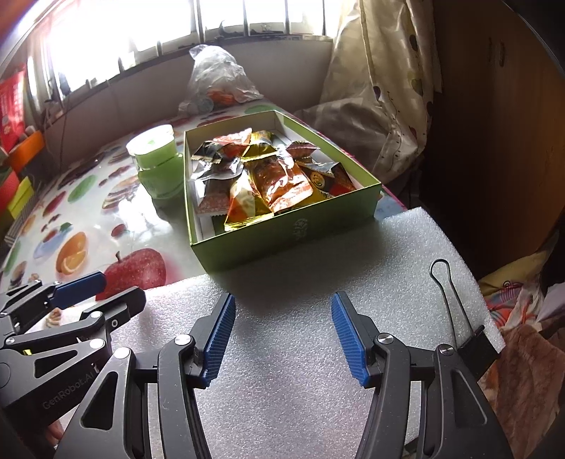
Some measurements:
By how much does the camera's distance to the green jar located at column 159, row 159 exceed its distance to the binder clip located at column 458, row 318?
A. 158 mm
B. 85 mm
B. 85 mm
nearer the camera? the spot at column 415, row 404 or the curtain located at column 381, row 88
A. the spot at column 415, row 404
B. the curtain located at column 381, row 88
A. the spot at column 415, row 404
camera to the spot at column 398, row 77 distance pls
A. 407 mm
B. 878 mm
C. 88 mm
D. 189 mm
A. 407 mm
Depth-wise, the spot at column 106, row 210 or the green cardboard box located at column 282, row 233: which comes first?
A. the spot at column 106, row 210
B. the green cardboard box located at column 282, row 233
B. the green cardboard box located at column 282, row 233
